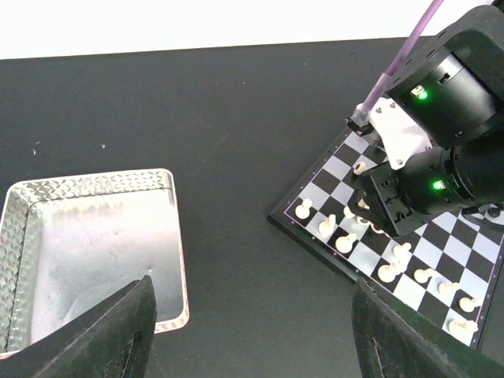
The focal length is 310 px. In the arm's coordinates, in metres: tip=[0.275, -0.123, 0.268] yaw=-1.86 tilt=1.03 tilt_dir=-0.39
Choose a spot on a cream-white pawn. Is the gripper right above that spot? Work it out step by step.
Cream-white pawn: pixel (303, 209)
Where the gripper would land: (217, 359)
Gap right in the image ≈ 0.096 m
Gap up in the image ≈ 0.166 m
Image right, in the arm's axes = (cos(yaw), sin(yaw)) = (cos(-1.86), sin(-1.86)) = (-0.285, -0.958)
Image up, in the arm's axes = (-sin(yaw), cos(yaw)) = (0.958, -0.285)
Move = gap right × image right + gap up × image up = 0.096 × (-0.285, -0.958) + 0.166 × (0.958, -0.285) = (0.132, -0.139) m
New position = tip + move = (0.275, -0.123) + (0.132, -0.139) = (0.407, -0.262) m
Distance to move = √(0.132² + (-0.139)²) = 0.192 m
Lined up (within 0.02 m)? 0.192 ≥ 0.02, so no
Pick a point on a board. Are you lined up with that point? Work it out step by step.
Board: pixel (462, 252)
Where the gripper would land: (217, 359)
Gap right in the image ≈ 0.309 m
Gap up in the image ≈ 0.124 m
Image right, in the arm's axes = (cos(yaw), sin(yaw)) = (cos(-1.86), sin(-1.86)) = (-0.285, -0.958)
Image up, in the arm's axes = (-sin(yaw), cos(yaw)) = (0.958, -0.285)
Move = gap right × image right + gap up × image up = 0.309 × (-0.285, -0.958) + 0.124 × (0.958, -0.285) = (0.031, -0.331) m
New position = tip + move = (0.275, -0.123) + (0.031, -0.331) = (0.306, -0.454) m
Distance to move = √(0.031² + (-0.331)²) = 0.332 m
Lined up (within 0.02 m)? 0.332 ≥ 0.02, so no
